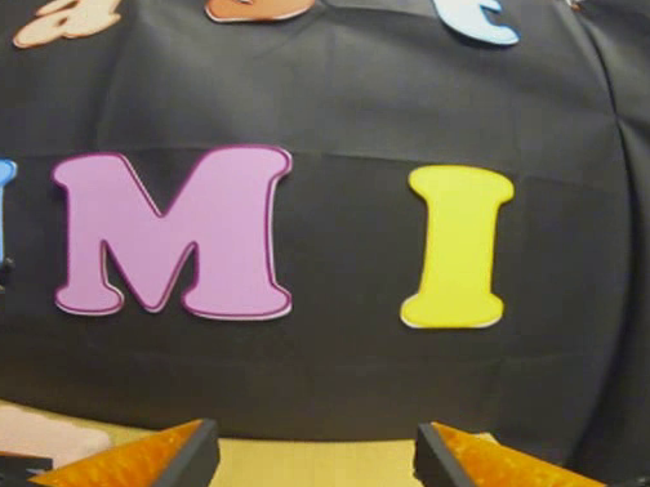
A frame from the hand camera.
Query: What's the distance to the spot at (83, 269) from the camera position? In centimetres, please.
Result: About 50.1 cm
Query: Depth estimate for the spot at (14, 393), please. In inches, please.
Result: About 20.8 in
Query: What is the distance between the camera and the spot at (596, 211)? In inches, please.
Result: About 21.8 in
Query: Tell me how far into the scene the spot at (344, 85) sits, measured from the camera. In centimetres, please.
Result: About 51.0 cm
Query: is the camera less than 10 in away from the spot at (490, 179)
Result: No
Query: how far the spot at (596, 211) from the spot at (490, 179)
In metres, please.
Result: About 0.235 m
